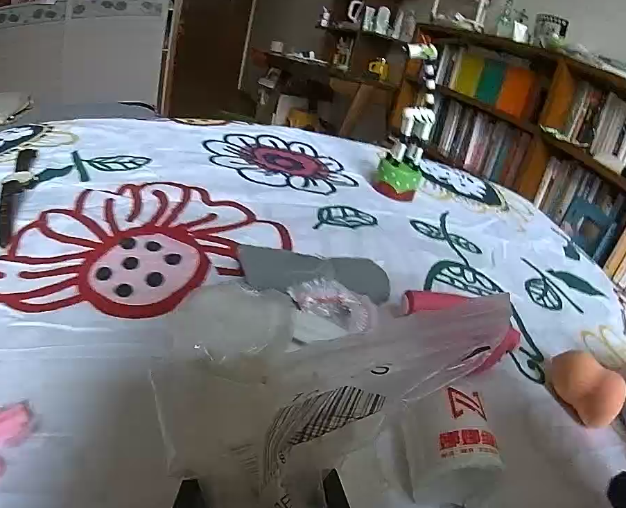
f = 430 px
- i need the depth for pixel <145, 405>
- ~6.1 inches.
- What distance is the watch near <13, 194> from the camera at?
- ~10.0 inches.
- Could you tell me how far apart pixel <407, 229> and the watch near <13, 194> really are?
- ~12.3 inches.
